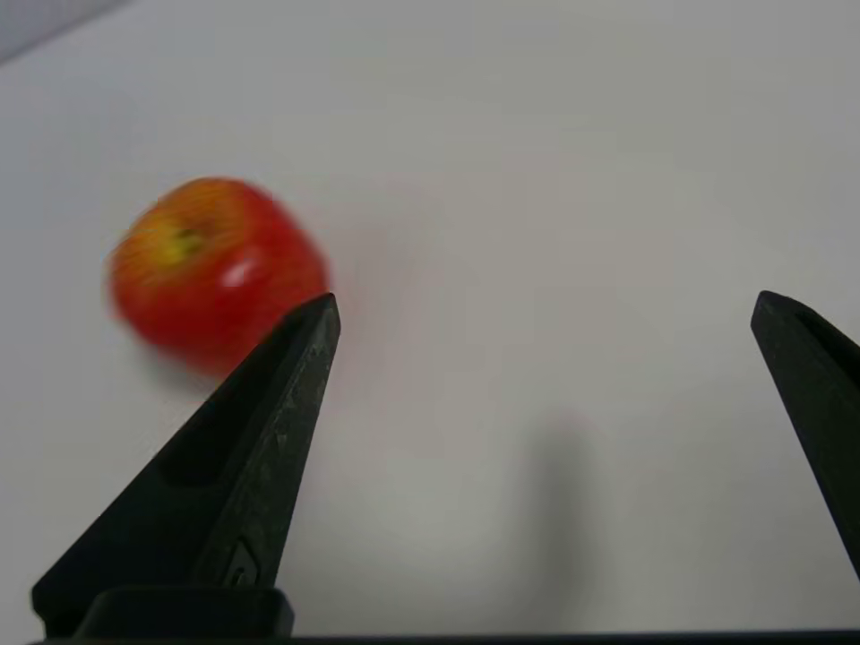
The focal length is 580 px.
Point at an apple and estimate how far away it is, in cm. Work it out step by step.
Position in the image: (210, 260)
Opposite edges: (137, 332), (286, 209)
Size in the image = sqrt((286 - 137)**2 + (332 - 209)**2) = 193 px
Physical size ~ 7.8 cm
Depth = focal length * physical size / size in the image = 580 * 7.8 / 193 = 23.4 cm
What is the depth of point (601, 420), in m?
0.24
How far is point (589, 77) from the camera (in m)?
0.31
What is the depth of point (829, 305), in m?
0.24
